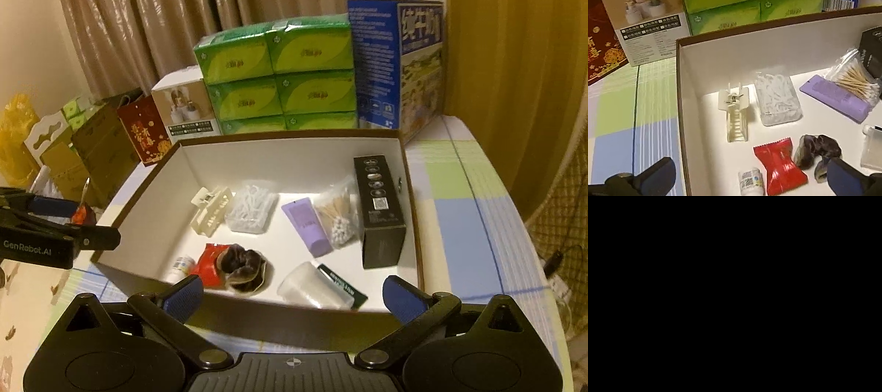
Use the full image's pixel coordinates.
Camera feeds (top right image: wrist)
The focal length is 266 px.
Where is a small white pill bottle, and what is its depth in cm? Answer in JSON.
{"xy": [751, 188], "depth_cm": 29.7}
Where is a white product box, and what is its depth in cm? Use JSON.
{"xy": [643, 13], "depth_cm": 40.5}
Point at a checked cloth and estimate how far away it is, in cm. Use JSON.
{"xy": [614, 120], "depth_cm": 40.5}
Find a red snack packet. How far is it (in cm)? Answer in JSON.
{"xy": [778, 166], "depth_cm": 31.4}
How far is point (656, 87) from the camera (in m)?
0.446
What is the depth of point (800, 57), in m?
0.409
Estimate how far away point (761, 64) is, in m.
0.402
